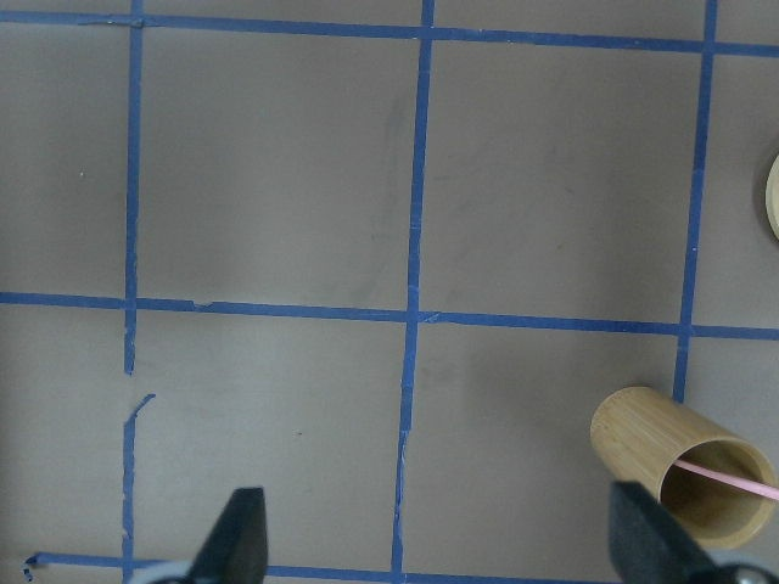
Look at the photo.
the bamboo cup offset from fingertips along pointing direction = 0.25 m
the bamboo cup horizontal side vs hand = Right
